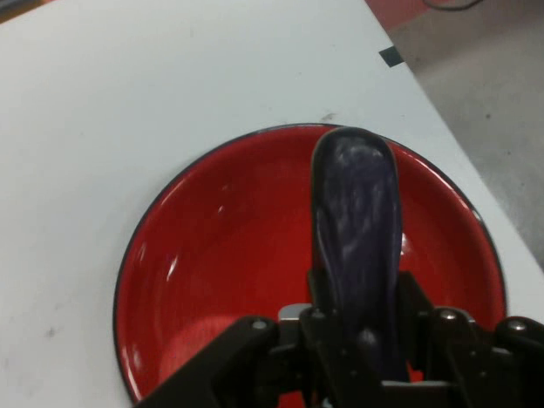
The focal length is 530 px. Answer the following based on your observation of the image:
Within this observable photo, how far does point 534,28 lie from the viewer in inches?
44.42

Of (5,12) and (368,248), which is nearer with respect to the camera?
(368,248)

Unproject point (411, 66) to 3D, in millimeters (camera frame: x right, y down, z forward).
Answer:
(298, -295, 1138)

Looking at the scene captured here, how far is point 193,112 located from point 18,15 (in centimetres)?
22.4

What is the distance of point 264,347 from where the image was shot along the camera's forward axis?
131 millimetres

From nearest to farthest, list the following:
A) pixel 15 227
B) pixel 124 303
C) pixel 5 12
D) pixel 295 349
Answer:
pixel 295 349 → pixel 124 303 → pixel 15 227 → pixel 5 12

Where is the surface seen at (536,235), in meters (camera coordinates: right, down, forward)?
(0.479, 0.058, 0.962)

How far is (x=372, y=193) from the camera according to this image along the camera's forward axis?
176 mm

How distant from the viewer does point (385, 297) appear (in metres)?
0.168

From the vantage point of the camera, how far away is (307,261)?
1.256ft

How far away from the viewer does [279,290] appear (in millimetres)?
377

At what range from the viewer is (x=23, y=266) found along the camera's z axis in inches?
16.39

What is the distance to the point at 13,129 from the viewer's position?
46.8 cm

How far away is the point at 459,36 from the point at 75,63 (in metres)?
0.914

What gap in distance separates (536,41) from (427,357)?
1.164 metres

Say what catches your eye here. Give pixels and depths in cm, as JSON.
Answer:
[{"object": "eggplant", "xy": [356, 249], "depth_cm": 17.2}, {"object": "red plate", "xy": [213, 283], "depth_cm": 38.4}]

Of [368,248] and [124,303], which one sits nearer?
[368,248]

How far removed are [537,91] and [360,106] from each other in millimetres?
811
